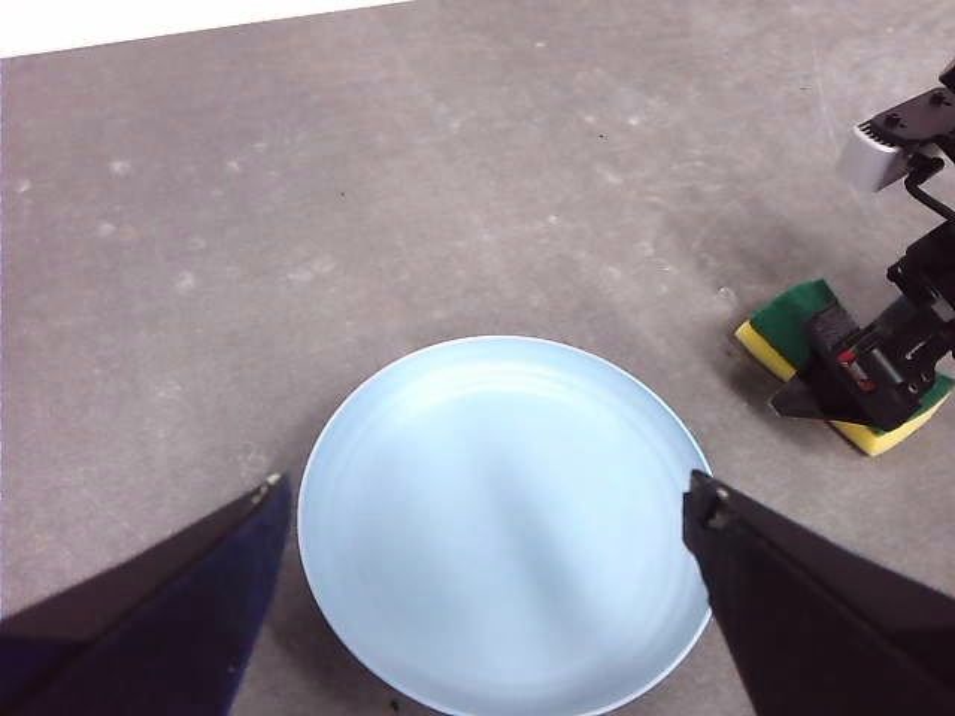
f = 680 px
(1) Where do I need to move, side to side and up and down, to be pointing at the plate at (496, 558)? Use millimeters. Count left and up as positive.
Solution: [-3, -130]
(2) Would moving the gripper 250 millimetres in its pointing direction leave it still before the plate at (496, 558)? Yes or no?
Solution: No.
(3) Is the sponge at (770, 334) positioned less than 200 millimetres from the arm's fingertips? Yes or no?
Solution: No.
